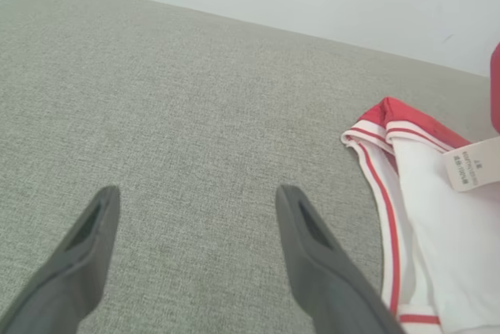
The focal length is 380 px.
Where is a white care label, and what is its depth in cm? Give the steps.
Pixel: (479, 164)
Edge pixels: (474, 144), (485, 183)
Size in the image = √((485 - 474)² + (183 - 144)²) = 41 px
True size ≈ 2.2 cm
Depth = focal length × true size / size in the image = 380 × 2.2 / 41 = 20.4 cm
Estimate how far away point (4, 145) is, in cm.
22.8
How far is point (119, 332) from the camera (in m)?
0.168
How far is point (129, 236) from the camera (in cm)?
19.6
